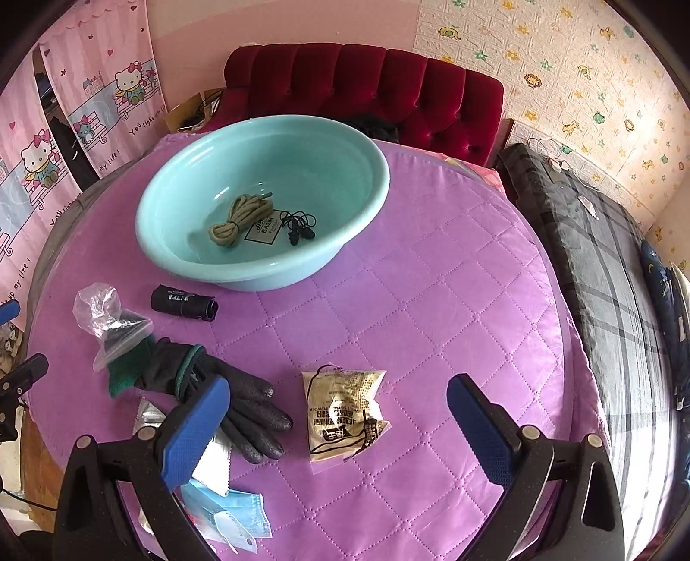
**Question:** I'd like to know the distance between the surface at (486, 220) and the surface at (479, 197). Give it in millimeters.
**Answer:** 55 mm

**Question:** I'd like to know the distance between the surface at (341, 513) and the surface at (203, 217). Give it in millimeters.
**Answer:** 371 mm

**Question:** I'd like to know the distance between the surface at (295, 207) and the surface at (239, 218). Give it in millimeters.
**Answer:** 77 mm

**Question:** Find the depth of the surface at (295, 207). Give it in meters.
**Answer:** 0.333 m

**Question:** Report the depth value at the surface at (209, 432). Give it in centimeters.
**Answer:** 8.5 cm

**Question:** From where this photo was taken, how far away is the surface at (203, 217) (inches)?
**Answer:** 12.2 in

